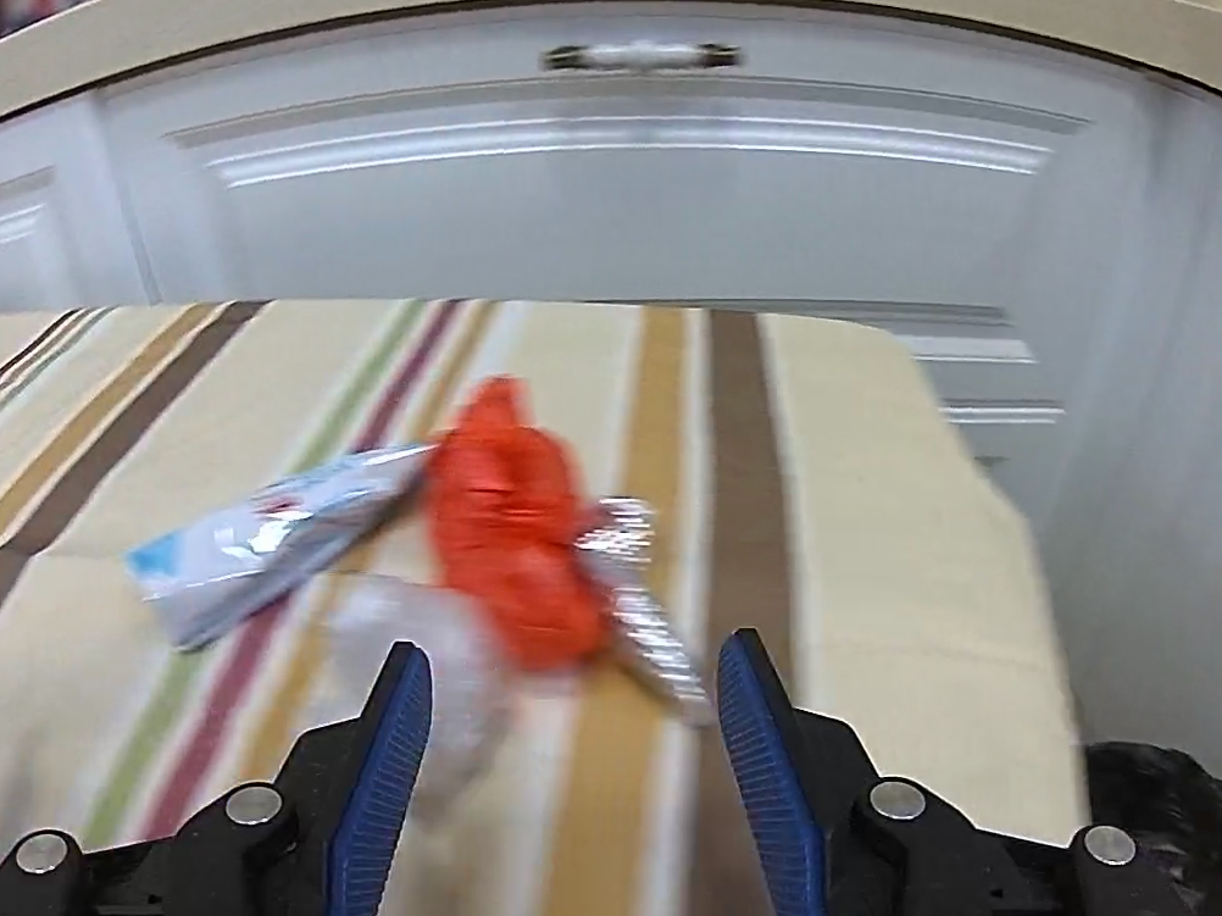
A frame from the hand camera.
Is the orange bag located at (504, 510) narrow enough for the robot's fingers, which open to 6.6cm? yes
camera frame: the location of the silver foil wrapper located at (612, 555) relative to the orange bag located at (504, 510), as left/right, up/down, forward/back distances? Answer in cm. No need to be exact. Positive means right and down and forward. +3, +1, +1
